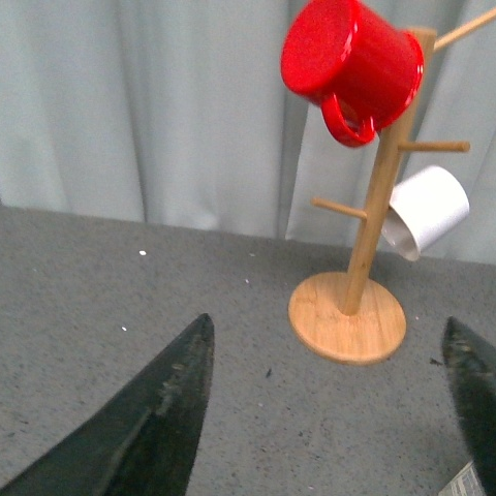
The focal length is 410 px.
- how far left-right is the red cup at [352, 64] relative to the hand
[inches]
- Right: 1.1 in.
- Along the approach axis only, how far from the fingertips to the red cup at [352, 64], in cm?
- 18.6 cm.
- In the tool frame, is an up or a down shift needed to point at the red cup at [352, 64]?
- Up.
